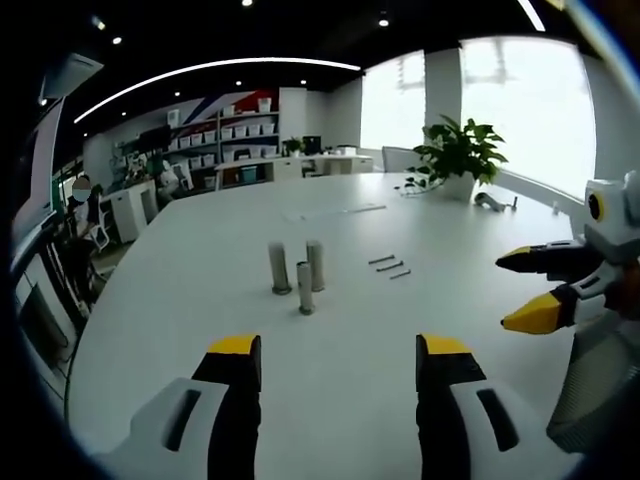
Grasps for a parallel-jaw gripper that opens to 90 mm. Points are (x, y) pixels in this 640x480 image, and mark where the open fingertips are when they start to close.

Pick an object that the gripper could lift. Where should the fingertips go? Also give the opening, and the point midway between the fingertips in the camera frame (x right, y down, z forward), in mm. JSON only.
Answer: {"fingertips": [[296, 303], [313, 274]], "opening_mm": 53, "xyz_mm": [-29, 46, 224]}

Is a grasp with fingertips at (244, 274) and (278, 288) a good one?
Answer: No

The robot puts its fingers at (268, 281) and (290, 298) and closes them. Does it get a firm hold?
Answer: No

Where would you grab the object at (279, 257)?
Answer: [[263, 269], [294, 265]]

